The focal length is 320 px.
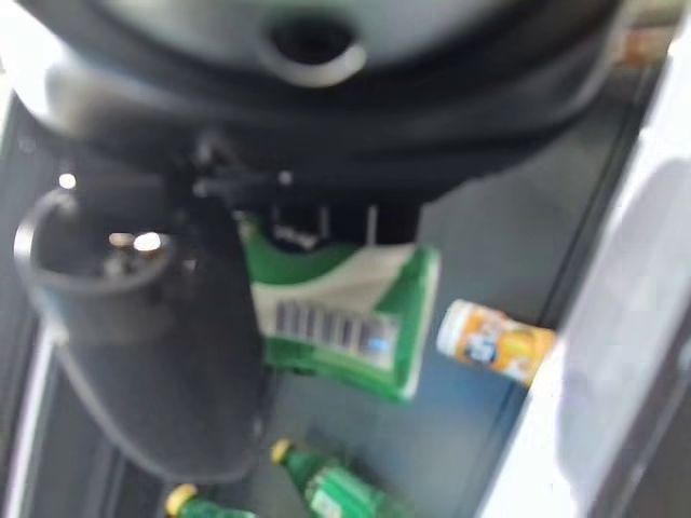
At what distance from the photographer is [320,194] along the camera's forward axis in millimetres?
64

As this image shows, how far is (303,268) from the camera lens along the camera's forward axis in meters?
0.08

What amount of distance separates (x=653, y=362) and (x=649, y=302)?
22 millimetres

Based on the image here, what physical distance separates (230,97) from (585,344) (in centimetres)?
17.9

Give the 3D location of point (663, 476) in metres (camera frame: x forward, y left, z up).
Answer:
(0.107, -0.108, -0.070)

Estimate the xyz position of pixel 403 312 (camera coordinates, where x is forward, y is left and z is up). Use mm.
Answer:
(82, -15, -11)

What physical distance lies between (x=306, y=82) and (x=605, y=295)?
0.17 meters

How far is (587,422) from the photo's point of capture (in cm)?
13.4

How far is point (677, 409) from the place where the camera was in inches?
4.22

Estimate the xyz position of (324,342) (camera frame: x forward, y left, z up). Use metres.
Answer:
(0.081, 0.005, -0.018)

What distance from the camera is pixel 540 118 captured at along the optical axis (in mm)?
51

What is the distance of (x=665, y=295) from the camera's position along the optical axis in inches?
4.38

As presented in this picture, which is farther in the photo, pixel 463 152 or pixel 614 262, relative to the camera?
pixel 614 262

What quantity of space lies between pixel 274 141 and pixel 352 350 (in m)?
0.05

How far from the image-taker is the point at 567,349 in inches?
6.96

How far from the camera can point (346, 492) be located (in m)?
0.33

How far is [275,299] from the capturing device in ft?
0.27

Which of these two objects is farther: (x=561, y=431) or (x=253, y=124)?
(x=561, y=431)

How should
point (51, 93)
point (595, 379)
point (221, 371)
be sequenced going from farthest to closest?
point (595, 379), point (221, 371), point (51, 93)

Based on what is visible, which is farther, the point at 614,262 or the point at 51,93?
the point at 614,262

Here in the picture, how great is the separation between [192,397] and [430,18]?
71 millimetres

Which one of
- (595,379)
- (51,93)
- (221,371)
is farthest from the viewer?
(595,379)

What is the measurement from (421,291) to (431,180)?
3.1 cm
